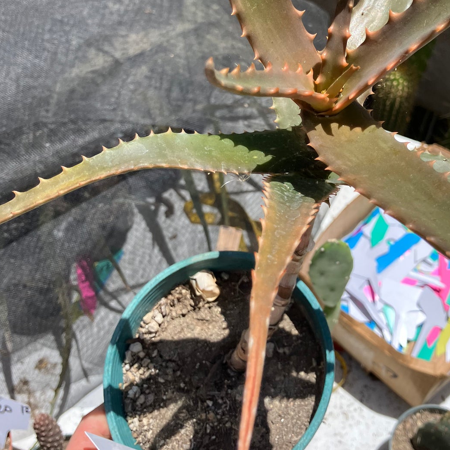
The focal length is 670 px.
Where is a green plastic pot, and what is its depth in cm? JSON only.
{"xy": [149, 303], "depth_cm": 51.8}
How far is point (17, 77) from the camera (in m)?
0.500
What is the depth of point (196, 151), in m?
0.338
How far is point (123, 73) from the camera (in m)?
0.558
